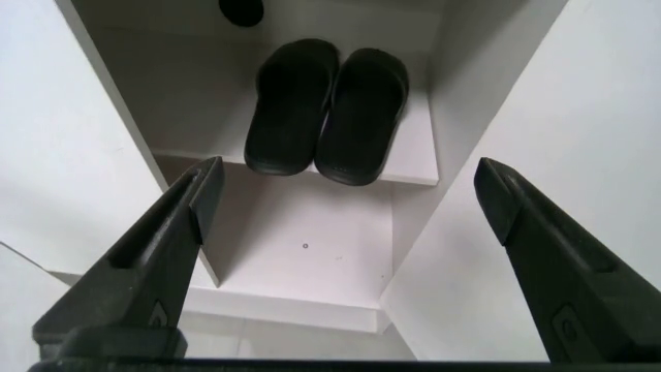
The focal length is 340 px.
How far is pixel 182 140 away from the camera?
1.131 feet

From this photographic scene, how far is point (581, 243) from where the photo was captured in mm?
80

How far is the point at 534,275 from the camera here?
9.0cm

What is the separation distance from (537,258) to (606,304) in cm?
2.2

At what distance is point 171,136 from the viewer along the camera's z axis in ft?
1.133

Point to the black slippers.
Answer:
(325, 109)

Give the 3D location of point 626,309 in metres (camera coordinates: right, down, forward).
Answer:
(0.059, 0.025, 0.066)

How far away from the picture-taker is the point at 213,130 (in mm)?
353

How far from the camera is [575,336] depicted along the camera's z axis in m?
0.075

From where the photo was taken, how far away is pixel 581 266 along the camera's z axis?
0.075 meters

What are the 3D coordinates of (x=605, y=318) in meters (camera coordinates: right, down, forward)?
(0.055, 0.027, 0.067)

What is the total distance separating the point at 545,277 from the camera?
8.5cm
